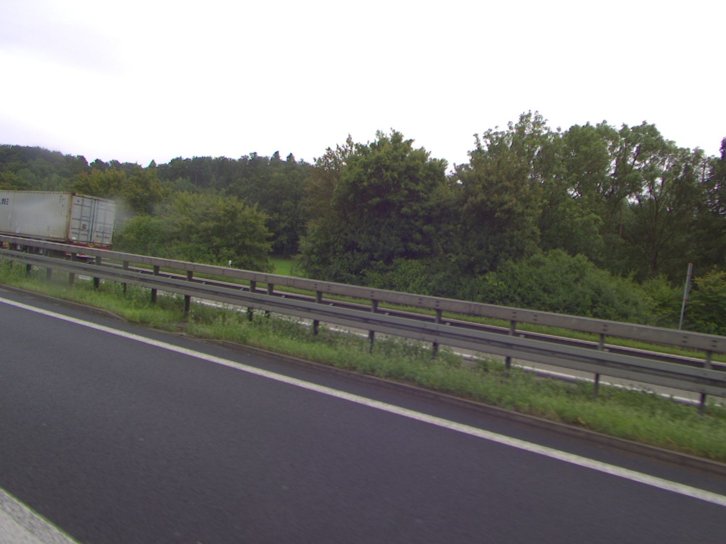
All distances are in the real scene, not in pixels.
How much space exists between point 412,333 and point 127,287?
8055 mm

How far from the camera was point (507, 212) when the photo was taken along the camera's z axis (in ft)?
81.0

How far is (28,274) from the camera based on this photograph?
15.8 metres

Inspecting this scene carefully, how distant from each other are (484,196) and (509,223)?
85.0 inches

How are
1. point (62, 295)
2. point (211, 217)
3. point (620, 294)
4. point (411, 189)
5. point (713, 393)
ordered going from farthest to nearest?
point (211, 217), point (411, 189), point (620, 294), point (62, 295), point (713, 393)

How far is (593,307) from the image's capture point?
71.2 feet

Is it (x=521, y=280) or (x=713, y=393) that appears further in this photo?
(x=521, y=280)

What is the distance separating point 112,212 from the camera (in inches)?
1111

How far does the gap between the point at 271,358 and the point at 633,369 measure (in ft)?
18.8

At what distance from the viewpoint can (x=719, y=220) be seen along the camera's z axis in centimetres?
4055

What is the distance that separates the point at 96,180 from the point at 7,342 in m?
50.7

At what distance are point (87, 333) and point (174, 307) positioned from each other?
3.69m

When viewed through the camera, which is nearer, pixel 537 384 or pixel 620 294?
pixel 537 384

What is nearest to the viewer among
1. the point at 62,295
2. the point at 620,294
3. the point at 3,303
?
the point at 3,303

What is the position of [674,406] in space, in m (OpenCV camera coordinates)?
(4.41, 1.82, 6.51)

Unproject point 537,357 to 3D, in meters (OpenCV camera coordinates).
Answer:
(2.58, 1.22, 6.99)

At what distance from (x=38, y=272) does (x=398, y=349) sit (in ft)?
48.7

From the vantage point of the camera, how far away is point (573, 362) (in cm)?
670

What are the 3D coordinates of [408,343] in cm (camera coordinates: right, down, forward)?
(92, 137, 961)

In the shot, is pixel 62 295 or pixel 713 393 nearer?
pixel 713 393

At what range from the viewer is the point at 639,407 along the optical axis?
6275 mm

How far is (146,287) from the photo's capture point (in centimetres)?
1229

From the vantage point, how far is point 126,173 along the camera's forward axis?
54.1 meters
